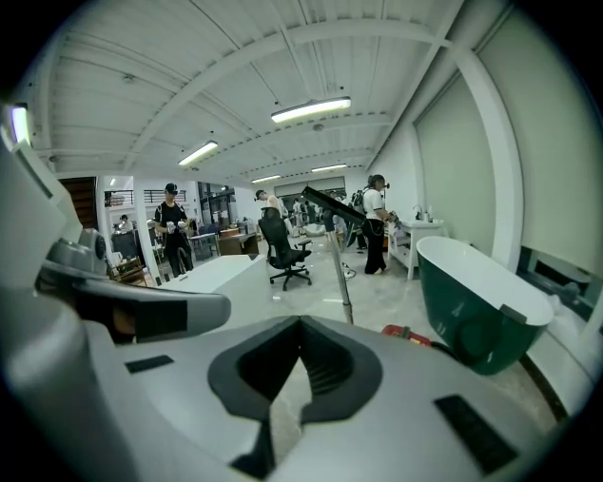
In the depth comparison of the wand at x=341, y=270 and pixel x=311, y=110, the closer one is the wand at x=341, y=270.
From the viewpoint of this photo, pixel x=306, y=162 is 15.0 ft away.
Between pixel x=218, y=172 and pixel x=197, y=289, the one lying at greater depth is pixel x=218, y=172.
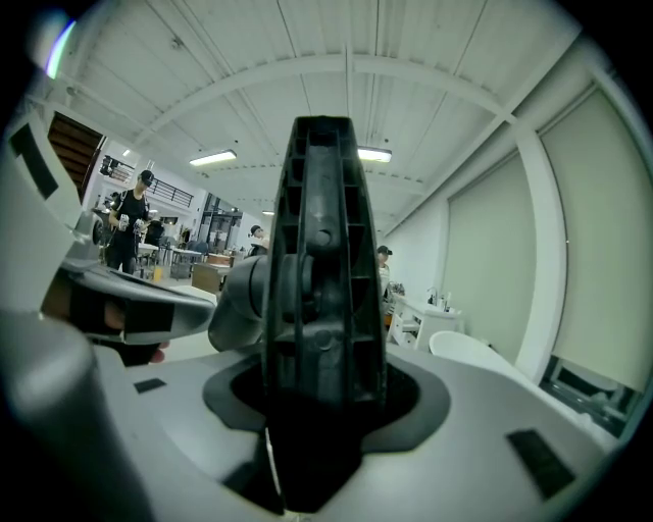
In the depth comparison of pixel x=412, y=271 and pixel x=400, y=340, the closer one is pixel x=400, y=340.
From the viewpoint of this photo, pixel x=446, y=160 is 5.7 ft away.
